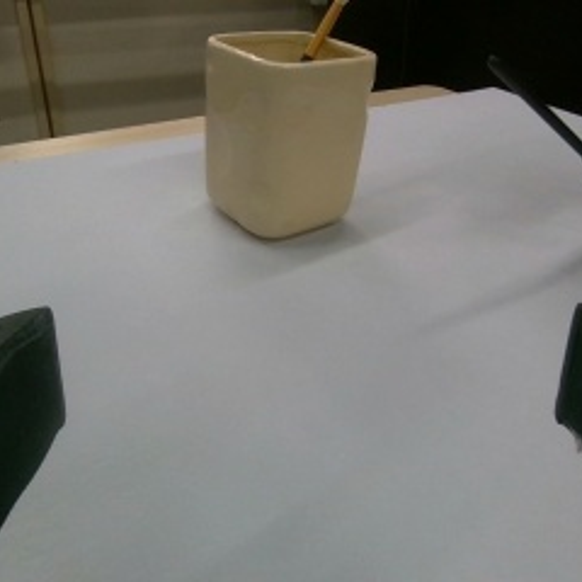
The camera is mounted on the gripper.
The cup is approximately 9.6 centimeters in width.
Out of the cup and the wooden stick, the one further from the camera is the wooden stick.
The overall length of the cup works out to 13.7 centimeters.
